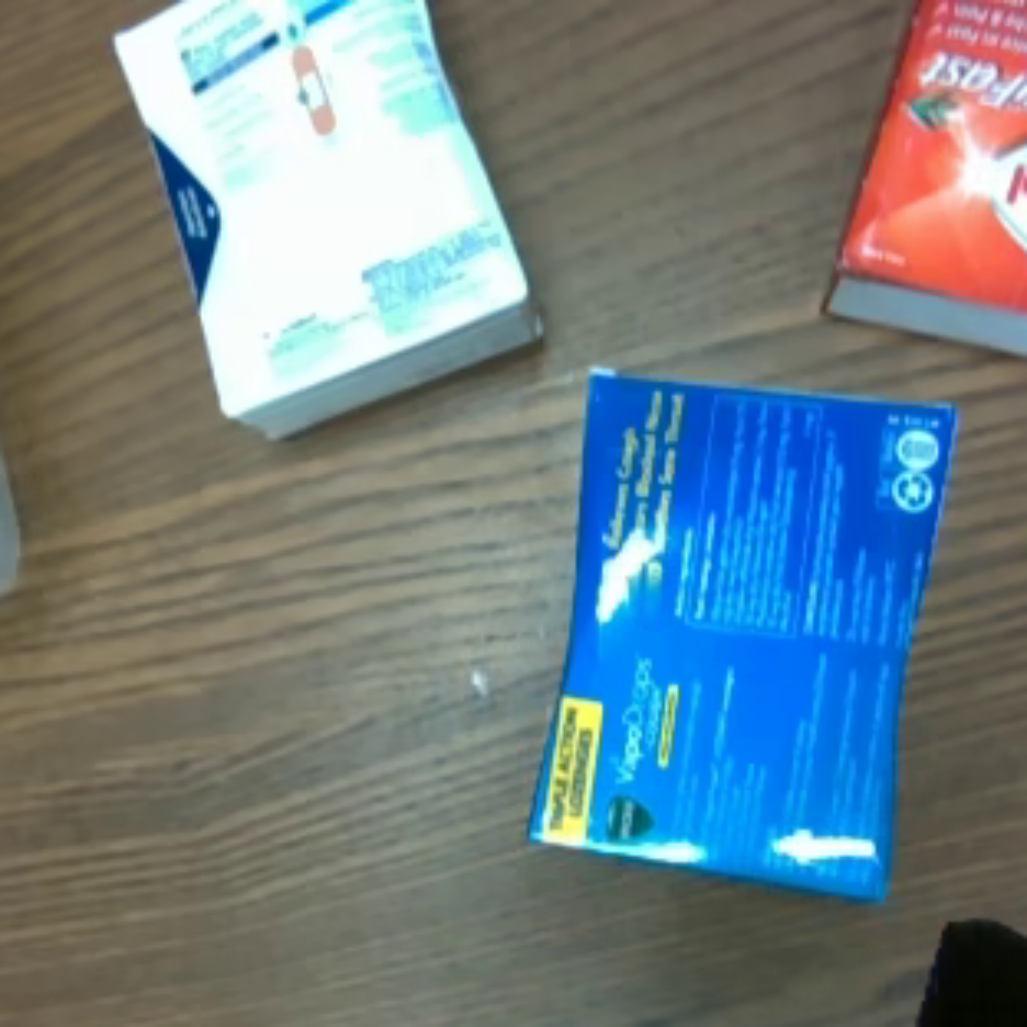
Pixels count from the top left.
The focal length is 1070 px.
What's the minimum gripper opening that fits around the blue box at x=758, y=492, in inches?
2.8 in
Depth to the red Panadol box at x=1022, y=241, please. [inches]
9.1 in
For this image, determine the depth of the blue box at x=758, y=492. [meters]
0.240 m
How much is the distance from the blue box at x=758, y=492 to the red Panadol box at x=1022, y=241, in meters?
0.078 m
